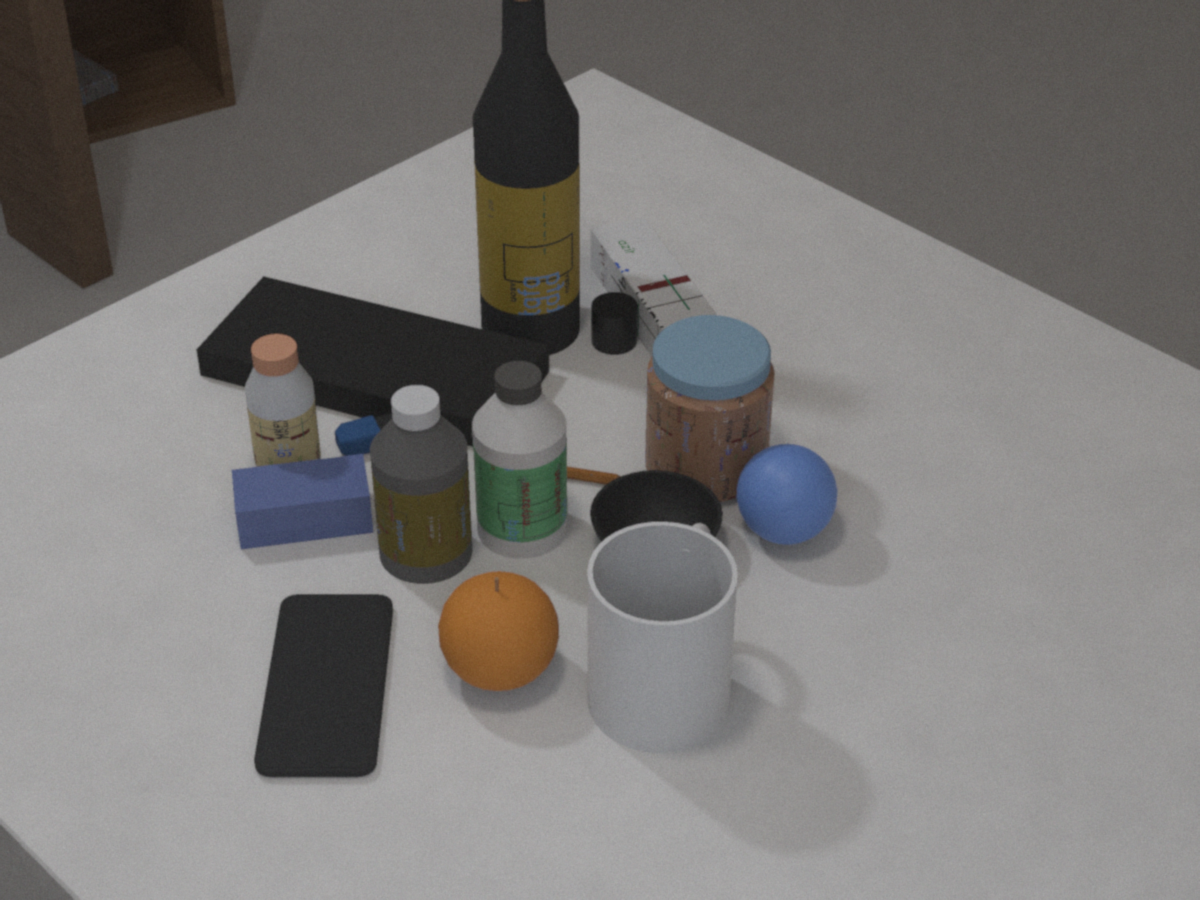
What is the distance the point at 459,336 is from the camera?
4.883 ft

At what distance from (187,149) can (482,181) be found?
5.659 ft

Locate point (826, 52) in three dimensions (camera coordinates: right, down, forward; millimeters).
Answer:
(372, -653, 3286)

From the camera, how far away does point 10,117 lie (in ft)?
8.76

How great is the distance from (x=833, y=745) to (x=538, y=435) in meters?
0.27

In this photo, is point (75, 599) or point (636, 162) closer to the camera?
point (75, 599)

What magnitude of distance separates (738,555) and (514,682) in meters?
0.20

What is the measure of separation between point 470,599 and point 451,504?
93 mm

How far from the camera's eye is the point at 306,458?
1379 millimetres

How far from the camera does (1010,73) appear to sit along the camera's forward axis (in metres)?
3.23

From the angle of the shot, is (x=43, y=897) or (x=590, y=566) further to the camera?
(x=43, y=897)

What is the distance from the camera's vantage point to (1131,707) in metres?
1.24

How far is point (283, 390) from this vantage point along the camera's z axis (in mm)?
1340

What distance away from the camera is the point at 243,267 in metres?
1.60

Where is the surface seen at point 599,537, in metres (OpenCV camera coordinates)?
(0.000, 0.058, 1.319)

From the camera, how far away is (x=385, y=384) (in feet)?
4.74

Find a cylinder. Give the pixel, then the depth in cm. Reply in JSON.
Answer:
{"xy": [614, 323], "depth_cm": 149.6}

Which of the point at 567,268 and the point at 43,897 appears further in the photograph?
the point at 43,897
